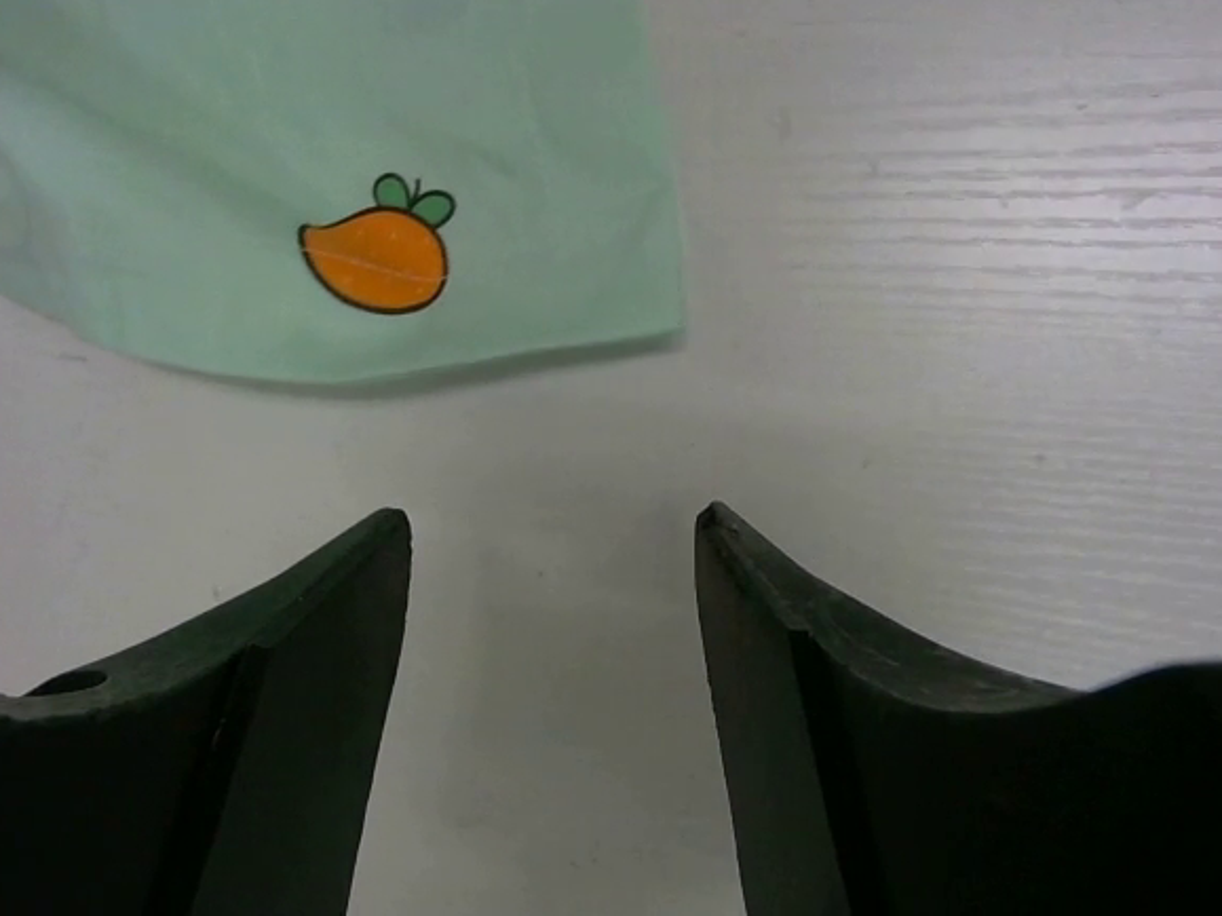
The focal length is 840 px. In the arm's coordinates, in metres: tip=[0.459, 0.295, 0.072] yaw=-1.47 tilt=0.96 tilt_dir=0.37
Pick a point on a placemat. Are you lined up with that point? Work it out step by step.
Placemat: pixel (326, 115)
Spot straight below the gripper: (615, 509)
Error right in the picture ~ -0.072 m
Error up in the picture ~ 0.096 m
Picture right, in the arm's axes = (cos(yaw), sin(yaw)) = (cos(-1.47), sin(-1.47)) = (0.101, -0.995)
Picture up, in the arm's axes = (-sin(yaw), cos(yaw)) = (0.995, 0.101)
Move = error right * picture right + error up * picture up = -0.072 * (0.101, -0.995) + 0.096 * (0.995, 0.101) = (0.088, 0.081) m
New position = tip + move = (0.459, 0.295) + (0.088, 0.081) = (0.547, 0.376) m
Distance to move = sqrt(0.088**2 + 0.081**2) = 0.120 m
Lined up (within 0.02 m)? 0.120 >= 0.02, so no
